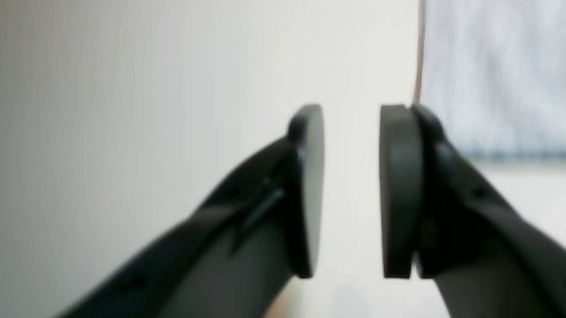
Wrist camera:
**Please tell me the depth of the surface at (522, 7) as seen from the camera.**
about 7.6 in

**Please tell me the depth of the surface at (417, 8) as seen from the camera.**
about 8.8 in

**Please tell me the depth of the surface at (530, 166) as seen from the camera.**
about 6.2 in

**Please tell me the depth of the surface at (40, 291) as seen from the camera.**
about 10.2 in

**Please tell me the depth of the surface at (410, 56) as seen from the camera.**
about 8.3 in

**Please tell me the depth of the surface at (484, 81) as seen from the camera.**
about 7.2 in

